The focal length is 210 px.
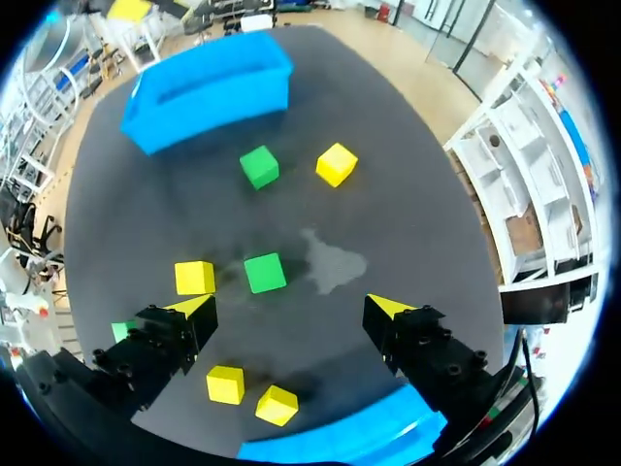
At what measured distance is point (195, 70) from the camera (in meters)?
0.250

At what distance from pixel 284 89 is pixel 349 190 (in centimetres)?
15.3

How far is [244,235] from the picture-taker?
20.4 cm

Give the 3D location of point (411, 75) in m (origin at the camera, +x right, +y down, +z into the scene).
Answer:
(1.105, -1.477, 1.355)

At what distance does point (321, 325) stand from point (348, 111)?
27.1cm

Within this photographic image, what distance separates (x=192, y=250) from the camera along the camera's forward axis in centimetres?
19.8

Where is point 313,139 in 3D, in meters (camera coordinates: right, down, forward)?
(0.019, -0.107, 0.235)

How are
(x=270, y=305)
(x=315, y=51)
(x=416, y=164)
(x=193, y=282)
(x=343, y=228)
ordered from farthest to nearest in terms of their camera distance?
(x=315, y=51), (x=416, y=164), (x=343, y=228), (x=270, y=305), (x=193, y=282)

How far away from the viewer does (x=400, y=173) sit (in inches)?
8.92

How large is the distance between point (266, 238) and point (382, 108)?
10.07 inches

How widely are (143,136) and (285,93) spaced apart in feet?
0.641

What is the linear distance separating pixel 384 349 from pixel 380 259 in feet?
0.434

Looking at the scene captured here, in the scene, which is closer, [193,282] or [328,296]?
[193,282]

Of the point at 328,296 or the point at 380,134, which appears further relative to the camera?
the point at 380,134

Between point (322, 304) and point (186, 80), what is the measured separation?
0.416m

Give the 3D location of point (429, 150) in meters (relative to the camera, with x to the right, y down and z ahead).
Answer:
(0.190, -0.110, 0.239)

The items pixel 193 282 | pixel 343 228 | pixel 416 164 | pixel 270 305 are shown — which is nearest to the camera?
pixel 193 282

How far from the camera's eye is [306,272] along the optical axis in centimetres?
19.5

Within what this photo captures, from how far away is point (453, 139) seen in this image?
100.4cm

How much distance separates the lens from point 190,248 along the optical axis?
19.9 centimetres

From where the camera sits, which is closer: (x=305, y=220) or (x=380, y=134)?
(x=305, y=220)

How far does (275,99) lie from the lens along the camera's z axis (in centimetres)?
23.0

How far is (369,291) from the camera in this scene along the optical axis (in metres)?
0.191
